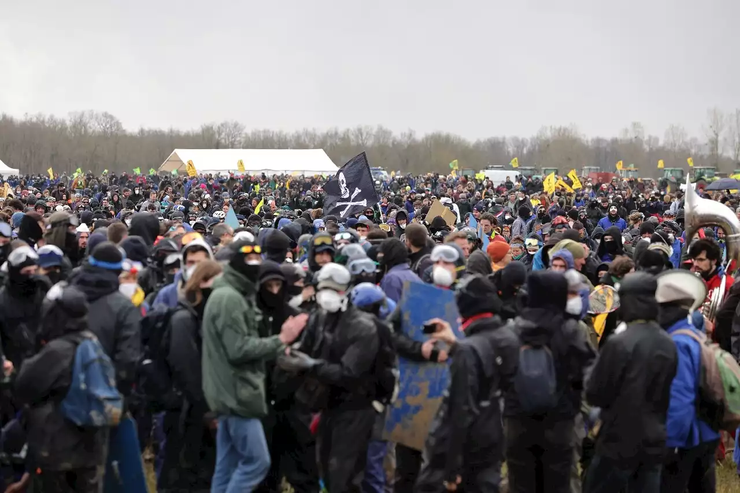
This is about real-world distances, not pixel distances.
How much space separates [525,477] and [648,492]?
759 mm

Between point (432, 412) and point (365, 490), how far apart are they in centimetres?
74

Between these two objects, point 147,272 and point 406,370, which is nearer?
point 406,370

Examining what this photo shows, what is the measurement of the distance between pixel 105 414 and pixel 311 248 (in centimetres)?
286

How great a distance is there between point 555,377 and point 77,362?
294 cm

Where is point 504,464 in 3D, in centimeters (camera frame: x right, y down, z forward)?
(123, 200, 843)

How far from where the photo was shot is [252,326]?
5.89 metres

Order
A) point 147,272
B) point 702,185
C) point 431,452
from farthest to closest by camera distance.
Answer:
1. point 702,185
2. point 147,272
3. point 431,452

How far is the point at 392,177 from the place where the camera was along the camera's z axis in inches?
2889

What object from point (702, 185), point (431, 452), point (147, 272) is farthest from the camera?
point (702, 185)

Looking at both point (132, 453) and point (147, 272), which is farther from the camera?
point (147, 272)

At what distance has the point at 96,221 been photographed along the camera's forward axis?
1294 cm

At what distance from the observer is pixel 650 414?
5.52 meters

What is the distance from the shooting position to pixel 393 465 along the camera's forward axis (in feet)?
22.8

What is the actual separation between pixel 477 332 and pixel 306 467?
1706mm

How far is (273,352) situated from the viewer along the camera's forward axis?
5773mm

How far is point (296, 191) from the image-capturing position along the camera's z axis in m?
37.5

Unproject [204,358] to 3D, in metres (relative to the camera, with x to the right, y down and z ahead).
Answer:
(-1.07, 0.72, 5.96)

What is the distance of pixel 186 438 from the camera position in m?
6.32

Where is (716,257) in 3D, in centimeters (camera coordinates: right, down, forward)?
(325, 10, 862)

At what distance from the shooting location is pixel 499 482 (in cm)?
562

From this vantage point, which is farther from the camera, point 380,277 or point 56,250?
point 380,277

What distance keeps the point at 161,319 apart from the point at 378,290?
157 cm
